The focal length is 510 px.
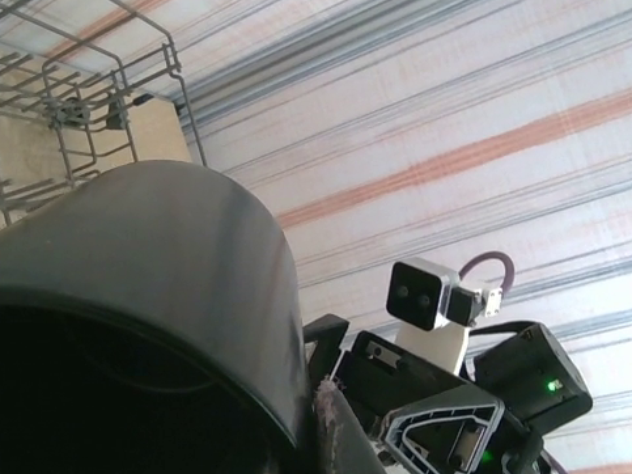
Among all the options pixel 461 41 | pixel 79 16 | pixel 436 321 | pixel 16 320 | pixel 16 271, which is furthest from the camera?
pixel 461 41

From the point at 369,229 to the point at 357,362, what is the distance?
0.521m

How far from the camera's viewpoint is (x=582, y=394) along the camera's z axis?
34.6 cm

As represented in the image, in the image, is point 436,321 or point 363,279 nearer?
point 436,321

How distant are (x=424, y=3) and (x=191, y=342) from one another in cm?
83.1

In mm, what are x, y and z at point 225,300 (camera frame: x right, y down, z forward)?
(-15, 10, 83)

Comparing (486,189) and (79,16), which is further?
(486,189)

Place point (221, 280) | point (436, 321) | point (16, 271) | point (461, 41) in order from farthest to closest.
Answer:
point (461, 41)
point (436, 321)
point (221, 280)
point (16, 271)

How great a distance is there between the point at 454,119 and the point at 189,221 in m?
0.764

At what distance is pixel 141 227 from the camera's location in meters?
0.090

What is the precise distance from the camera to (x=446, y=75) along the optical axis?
2.635ft

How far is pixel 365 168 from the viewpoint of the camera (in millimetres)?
848

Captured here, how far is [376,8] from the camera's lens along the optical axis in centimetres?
79.4

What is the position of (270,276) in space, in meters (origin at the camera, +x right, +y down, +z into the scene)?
(-0.010, 0.008, 0.107)

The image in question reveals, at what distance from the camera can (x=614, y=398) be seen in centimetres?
77.7

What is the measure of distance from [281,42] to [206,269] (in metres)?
0.801

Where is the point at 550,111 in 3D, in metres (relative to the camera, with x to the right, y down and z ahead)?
(0.347, -0.185, 0.771)

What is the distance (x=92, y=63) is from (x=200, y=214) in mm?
653

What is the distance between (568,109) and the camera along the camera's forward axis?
0.764 m

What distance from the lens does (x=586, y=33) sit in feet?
2.462

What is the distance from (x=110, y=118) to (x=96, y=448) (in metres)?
0.502

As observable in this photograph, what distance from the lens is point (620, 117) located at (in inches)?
29.43

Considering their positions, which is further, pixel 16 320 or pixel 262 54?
pixel 262 54
